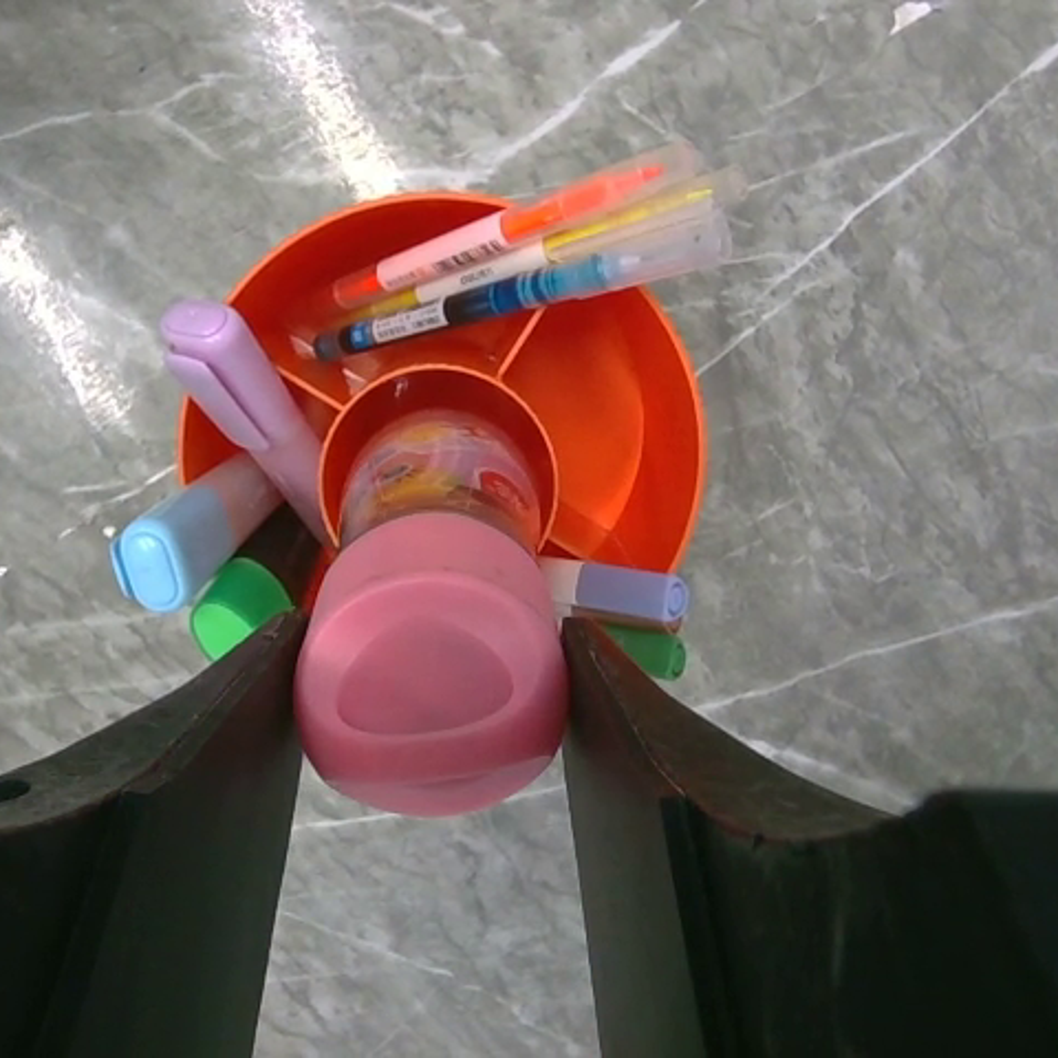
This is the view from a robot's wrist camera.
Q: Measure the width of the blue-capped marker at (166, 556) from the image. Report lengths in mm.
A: 22 mm
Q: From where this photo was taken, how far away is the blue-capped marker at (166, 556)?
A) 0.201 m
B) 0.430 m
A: A
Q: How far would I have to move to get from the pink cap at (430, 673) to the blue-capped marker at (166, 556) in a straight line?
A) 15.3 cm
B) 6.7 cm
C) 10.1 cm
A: C
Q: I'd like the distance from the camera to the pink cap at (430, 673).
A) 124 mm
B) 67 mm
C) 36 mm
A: A
